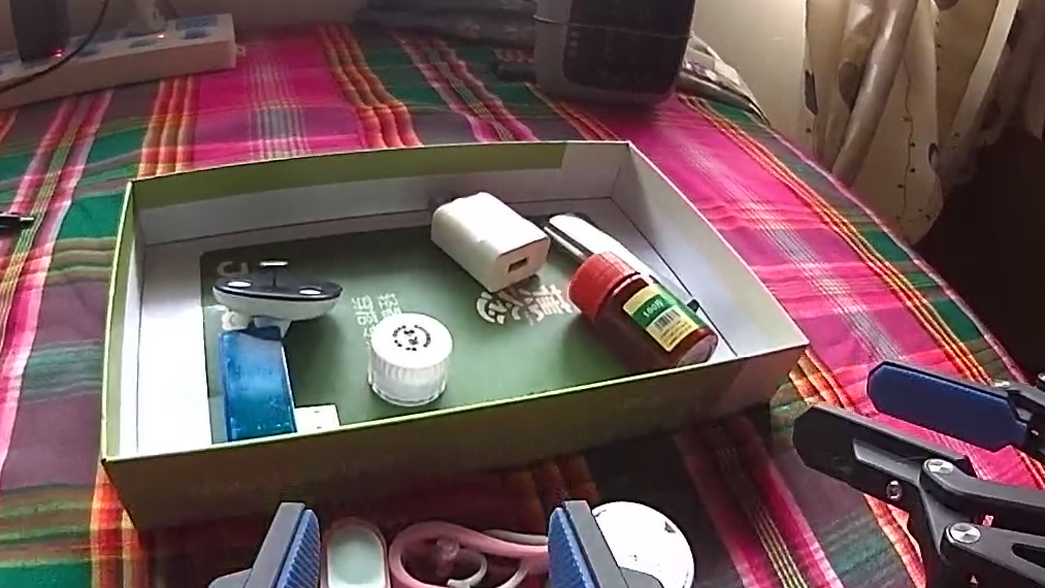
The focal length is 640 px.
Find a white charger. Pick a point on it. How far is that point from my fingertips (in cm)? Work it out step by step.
Where the fingertips would meet: at (427, 521), depth ≈ 13.1 cm
White charger: at (484, 233), depth ≈ 25.4 cm
Forward = object depth − fingertip depth = 25.4 − 13.1 = 12.3 cm
Right of the fingertips ≈ 2.3 cm
Down from the fingertips ≈ -8.4 cm
Straight-line distance = √(forward² + right² + down²) = √(12.3² + 2.3² + (-8.4)²) = 15.1 cm
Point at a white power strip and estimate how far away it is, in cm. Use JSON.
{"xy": [192, 42], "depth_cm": 40.1}
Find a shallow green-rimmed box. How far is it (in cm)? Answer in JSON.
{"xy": [169, 471], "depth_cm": 15.5}
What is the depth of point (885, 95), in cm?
46.5
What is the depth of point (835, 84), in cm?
50.0
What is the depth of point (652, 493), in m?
0.201
